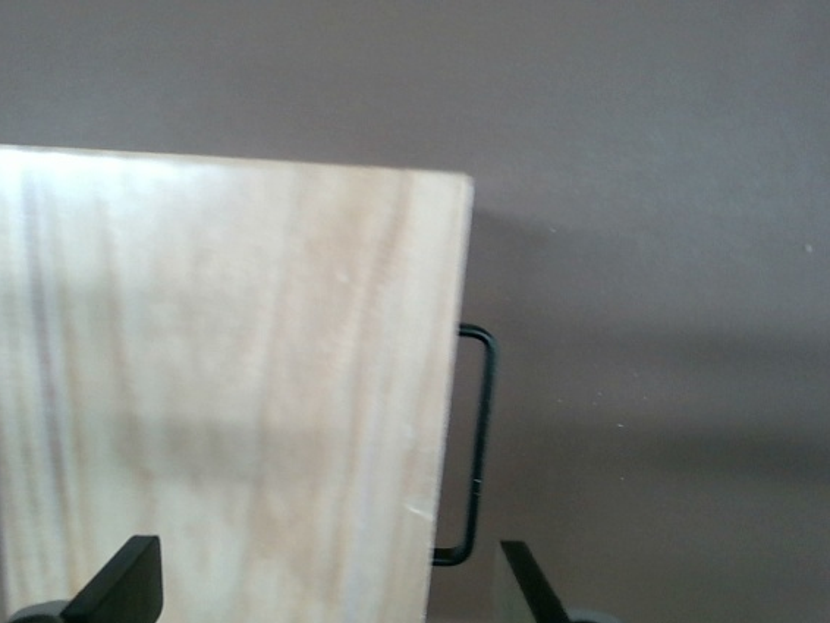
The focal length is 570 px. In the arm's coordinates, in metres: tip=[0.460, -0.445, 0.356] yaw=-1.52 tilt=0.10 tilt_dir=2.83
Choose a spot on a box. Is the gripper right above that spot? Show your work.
Box: pixel (214, 425)
Going straight down, the gripper lands at: (356, 421)
Error right in the picture ≈ -0.078 m
Error up in the picture ≈ -0.002 m
Picture right, in the arm's axes = (cos(yaw), sin(yaw)) = (cos(-1.52), sin(-1.52)) = (0.051, -0.999)
Picture up, in the arm's axes = (-sin(yaw), cos(yaw)) = (0.999, 0.051)
Move = error right * picture right + error up * picture up = -0.078 * (0.051, -0.999) + (-0.002) * (0.999, 0.051) = (-0.006, 0.078) m
Target = tip + move = (0.460, -0.445) + (-0.006, 0.078) = (0.454, -0.367) m
Length of the move = sqrt((-0.006)^2 + 0.078^2) = 0.078 m
Lined up (within 0.02 m)? 0.078 >= 0.02, so no
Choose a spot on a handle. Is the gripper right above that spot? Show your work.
Handle: pixel (480, 440)
Going straight down, the gripper lands at: (356, 421)
Error right in the picture ≈ 0.103 m
Error up in the picture ≈ -0.083 m
Picture right, in the arm's axes = (cos(yaw), sin(yaw)) = (cos(-1.52), sin(-1.52)) = (0.051, -0.999)
Picture up, in the arm's axes = (-sin(yaw), cos(yaw)) = (0.999, 0.051)
Move = error right * picture right + error up * picture up = 0.103 * (0.051, -0.999) + (-0.083) * (0.999, 0.051) = (-0.078, -0.107) m
Target = tip + move = (0.460, -0.445) + (-0.078, -0.107) = (0.382, -0.552) m
Length of the move = sqrt((-0.078)^2 + (-0.107)^2) = 0.132 m
Lined up (within 0.02 m)? 0.132 >= 0.02, so no
